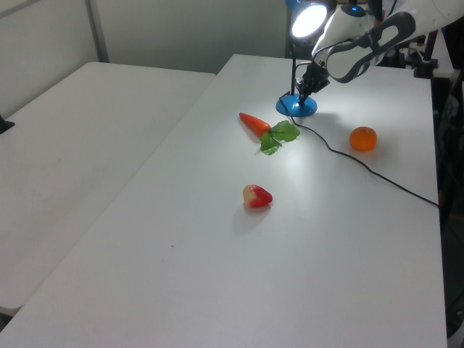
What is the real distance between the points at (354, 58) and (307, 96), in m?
0.336
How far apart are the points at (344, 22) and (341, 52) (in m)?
0.102
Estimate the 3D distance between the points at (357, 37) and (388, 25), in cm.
16.0
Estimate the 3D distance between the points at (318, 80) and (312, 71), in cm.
3.3
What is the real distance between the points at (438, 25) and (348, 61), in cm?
21.3
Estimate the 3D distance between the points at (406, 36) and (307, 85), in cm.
40.6
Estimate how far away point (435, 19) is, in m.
0.971
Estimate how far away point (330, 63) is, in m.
1.135
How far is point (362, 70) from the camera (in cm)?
114.3
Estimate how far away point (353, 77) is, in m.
1.128
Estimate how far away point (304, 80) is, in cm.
134.5
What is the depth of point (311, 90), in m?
1.398
